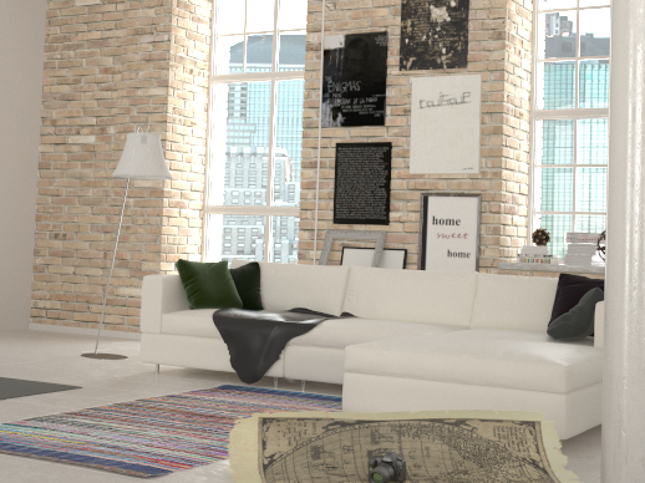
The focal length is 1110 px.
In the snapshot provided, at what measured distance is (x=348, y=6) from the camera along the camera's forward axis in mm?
9281

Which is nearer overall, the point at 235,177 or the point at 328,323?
the point at 328,323

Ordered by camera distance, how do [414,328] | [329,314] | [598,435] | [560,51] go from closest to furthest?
[598,435] → [414,328] → [329,314] → [560,51]

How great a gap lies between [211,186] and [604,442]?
7.58 m

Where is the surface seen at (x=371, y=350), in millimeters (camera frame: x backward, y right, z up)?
(-5606, 243, -542)

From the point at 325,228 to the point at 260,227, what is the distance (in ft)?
4.17

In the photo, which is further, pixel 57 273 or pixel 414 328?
pixel 57 273

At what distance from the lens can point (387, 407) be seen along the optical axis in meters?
5.54

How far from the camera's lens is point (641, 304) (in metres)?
3.41

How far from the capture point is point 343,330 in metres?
6.88

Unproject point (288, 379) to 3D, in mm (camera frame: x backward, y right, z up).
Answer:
(-7654, -237, -936)

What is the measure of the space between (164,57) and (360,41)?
2030mm

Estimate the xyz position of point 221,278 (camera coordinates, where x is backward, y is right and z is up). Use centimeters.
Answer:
(-779, -71, -25)

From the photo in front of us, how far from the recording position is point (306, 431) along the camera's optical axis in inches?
183

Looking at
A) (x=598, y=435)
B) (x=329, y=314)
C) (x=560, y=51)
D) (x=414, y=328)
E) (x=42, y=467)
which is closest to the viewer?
(x=42, y=467)

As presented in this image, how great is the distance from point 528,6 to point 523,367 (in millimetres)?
4677

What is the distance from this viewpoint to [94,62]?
10573mm

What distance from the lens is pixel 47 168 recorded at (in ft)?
35.5

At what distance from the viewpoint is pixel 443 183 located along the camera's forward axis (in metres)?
8.84

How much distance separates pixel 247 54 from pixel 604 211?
372cm

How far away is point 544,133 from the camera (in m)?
9.18

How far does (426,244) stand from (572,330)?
2.69 meters

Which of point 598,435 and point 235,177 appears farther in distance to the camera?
point 235,177
